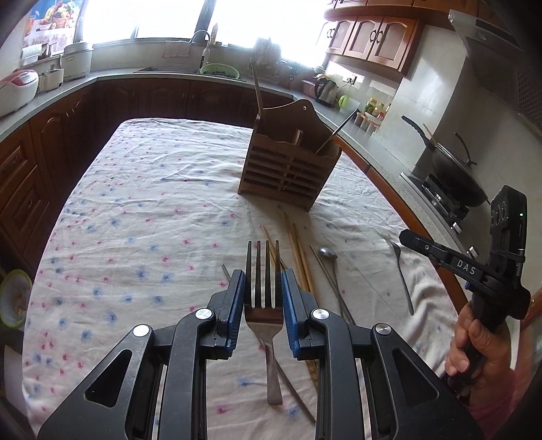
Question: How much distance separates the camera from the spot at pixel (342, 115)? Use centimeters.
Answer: About 128.3 cm.

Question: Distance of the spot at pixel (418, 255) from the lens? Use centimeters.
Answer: About 41.1 cm.

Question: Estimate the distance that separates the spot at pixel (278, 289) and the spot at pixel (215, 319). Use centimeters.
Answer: About 5.0 cm.

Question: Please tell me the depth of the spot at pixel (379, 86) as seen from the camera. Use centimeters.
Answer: About 113.9 cm.

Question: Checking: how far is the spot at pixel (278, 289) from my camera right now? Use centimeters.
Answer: About 11.9 cm.

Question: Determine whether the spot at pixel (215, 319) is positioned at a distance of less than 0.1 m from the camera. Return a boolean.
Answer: True

